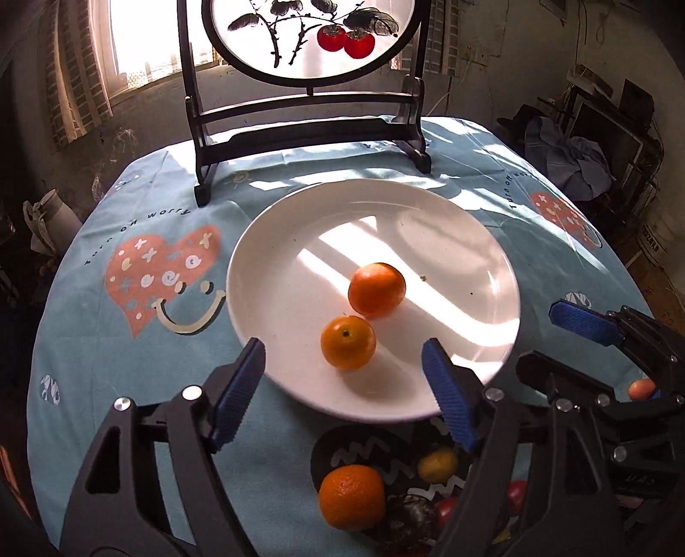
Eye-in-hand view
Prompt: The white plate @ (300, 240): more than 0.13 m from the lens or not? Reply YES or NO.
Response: YES.

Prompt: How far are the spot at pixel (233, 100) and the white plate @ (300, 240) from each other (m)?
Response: 0.844 m.

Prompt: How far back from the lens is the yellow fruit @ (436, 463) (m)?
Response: 0.128 m.

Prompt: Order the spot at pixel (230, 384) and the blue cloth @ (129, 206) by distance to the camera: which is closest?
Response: The spot at pixel (230, 384).

